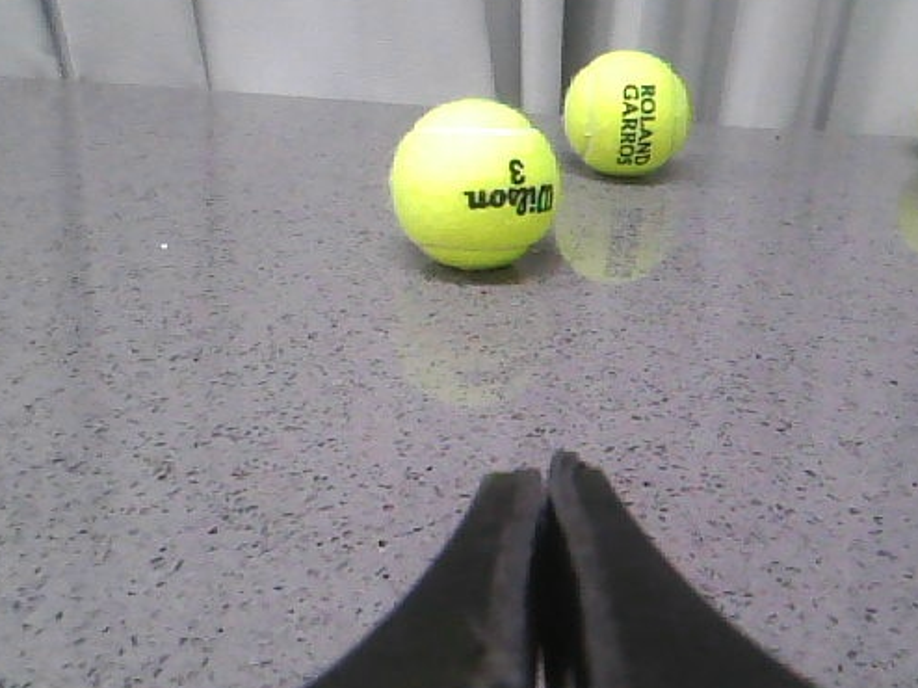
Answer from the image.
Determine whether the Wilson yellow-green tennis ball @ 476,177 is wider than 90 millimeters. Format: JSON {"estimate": false}
